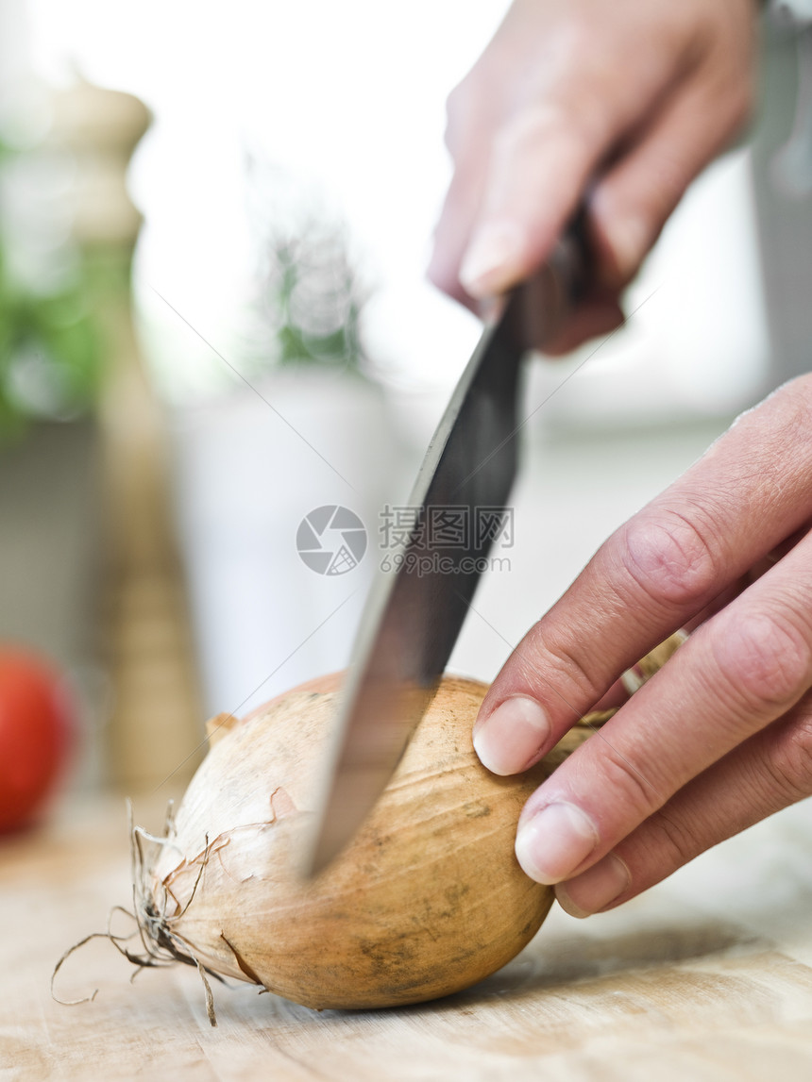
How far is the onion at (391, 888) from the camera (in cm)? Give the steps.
Opposite edges: (146, 888), (552, 888)
Actual span: about 7.1 cm
Apparent span = 552 - 146 = 406 px
Focal length: about 1580 px
Depth = focal length * actual span / apparent span = 1580 * 7.1 / 406 = 27.6 cm
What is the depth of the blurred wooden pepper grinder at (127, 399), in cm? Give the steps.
Opposite edges: (95, 84), (154, 789)
Actual span: about 31.4 cm
Apparent span = sqrt((154 - 95)^2 + (789 - 84)^2) = 707 px
Depth = focal length * actual span / apparent span = 1580 * 31.4 / 707 = 70.2 cm
